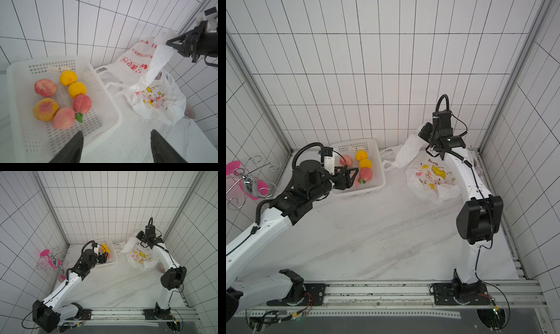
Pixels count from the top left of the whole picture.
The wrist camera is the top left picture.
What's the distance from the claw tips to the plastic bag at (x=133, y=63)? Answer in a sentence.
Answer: The straight-line distance between the gripper tips and the plastic bag at (x=133, y=63) is 0.430 metres.
